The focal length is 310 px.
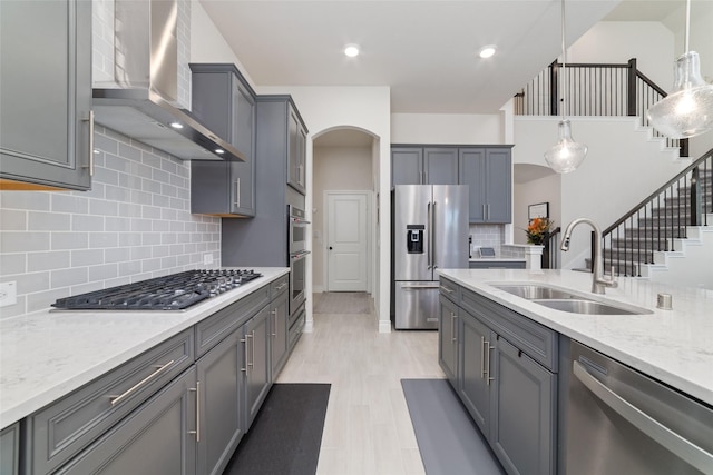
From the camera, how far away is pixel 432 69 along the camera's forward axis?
141 inches

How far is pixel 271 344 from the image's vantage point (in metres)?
2.31

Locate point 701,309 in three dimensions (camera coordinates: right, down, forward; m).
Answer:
(1.44, 0.30, 1.27)

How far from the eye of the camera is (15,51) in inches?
33.4

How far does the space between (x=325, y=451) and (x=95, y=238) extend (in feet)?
5.58

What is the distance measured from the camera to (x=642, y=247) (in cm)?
489

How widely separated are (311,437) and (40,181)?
185 cm

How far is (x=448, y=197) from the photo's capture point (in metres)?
4.03

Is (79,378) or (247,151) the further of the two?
(247,151)

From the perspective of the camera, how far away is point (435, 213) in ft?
13.2

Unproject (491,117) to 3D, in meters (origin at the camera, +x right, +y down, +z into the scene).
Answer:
(2.19, -1.95, 4.96)

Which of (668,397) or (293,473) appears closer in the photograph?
(668,397)

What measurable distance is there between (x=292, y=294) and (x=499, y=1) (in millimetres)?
3150

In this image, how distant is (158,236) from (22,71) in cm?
131

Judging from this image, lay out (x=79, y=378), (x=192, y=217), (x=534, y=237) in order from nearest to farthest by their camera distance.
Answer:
(x=79, y=378) < (x=192, y=217) < (x=534, y=237)

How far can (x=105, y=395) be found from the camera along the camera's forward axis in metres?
0.80

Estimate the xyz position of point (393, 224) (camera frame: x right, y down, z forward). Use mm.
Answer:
(508, -182, 4160)

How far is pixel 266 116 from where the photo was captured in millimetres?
2965

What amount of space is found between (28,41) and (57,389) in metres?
0.97

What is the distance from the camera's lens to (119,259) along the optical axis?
5.57 ft

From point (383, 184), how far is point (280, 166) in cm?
161

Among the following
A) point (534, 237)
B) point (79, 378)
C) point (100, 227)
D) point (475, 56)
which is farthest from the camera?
point (534, 237)

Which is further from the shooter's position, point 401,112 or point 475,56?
point 401,112
